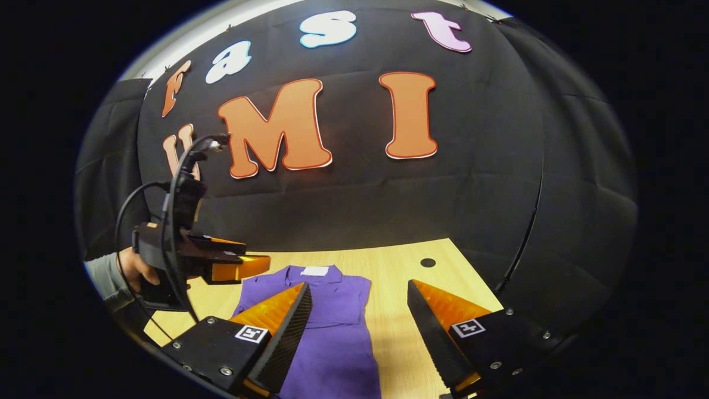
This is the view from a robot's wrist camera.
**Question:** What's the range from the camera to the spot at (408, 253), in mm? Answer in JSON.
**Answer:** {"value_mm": 666}

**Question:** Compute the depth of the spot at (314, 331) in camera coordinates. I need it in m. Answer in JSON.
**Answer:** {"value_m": 0.347}

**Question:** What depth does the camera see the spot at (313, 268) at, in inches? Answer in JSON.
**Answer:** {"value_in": 24.4}

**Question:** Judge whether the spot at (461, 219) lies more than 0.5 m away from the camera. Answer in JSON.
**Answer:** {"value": true}

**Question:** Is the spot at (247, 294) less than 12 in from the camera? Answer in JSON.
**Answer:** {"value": false}

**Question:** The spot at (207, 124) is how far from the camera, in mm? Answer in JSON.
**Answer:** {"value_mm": 471}

